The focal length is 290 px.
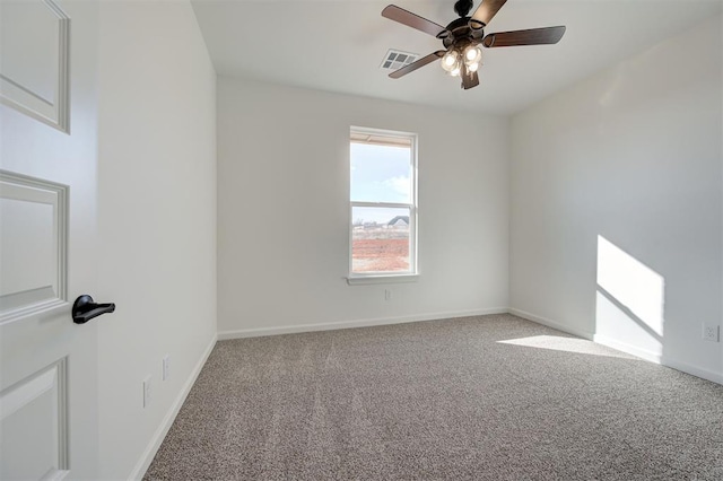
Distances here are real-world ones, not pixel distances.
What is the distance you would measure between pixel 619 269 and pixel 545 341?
3.23 feet

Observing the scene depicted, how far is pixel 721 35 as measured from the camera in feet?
7.11

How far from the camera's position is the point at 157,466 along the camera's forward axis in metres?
1.39

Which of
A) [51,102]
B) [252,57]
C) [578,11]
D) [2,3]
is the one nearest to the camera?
[2,3]

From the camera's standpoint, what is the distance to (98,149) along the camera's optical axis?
1.03 m

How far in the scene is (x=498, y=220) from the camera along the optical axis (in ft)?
13.4

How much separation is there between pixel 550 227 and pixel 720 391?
1912 millimetres

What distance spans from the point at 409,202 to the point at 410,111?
1.13 metres

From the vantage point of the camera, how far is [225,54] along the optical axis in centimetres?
266

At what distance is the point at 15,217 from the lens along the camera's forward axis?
543 millimetres

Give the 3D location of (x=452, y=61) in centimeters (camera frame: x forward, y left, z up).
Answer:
(211, -65, 128)

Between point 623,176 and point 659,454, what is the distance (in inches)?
92.7

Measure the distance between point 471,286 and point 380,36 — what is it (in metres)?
3.06

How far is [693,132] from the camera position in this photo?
2.33 m

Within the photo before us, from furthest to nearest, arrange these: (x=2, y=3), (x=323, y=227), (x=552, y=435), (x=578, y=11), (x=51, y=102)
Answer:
(x=323, y=227), (x=578, y=11), (x=552, y=435), (x=51, y=102), (x=2, y=3)

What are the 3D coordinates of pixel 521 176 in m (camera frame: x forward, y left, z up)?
(3.92, -2.12, 0.85)

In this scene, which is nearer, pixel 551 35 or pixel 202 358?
pixel 551 35

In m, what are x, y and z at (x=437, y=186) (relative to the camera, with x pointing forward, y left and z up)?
(3.79, -0.98, 0.69)

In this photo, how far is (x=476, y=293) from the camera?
3982 millimetres

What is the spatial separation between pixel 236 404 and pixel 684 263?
139 inches

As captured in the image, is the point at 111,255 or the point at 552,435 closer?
the point at 111,255

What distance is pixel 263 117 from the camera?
314 cm

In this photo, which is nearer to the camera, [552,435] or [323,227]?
[552,435]
